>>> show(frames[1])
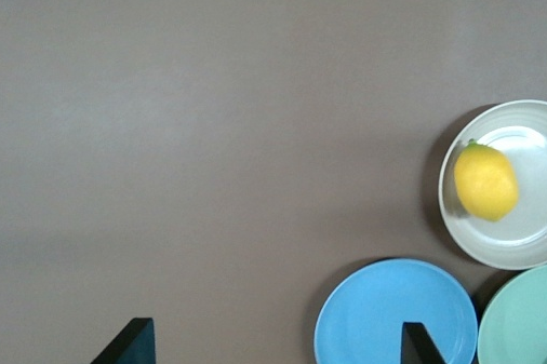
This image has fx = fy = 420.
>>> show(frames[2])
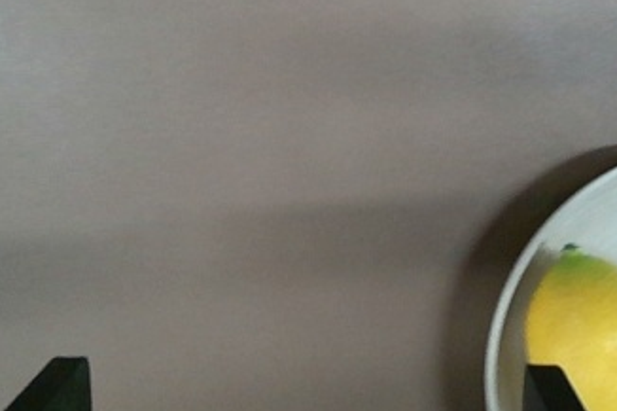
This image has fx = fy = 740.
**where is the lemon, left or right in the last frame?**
right

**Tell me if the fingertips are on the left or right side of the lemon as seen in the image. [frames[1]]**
left

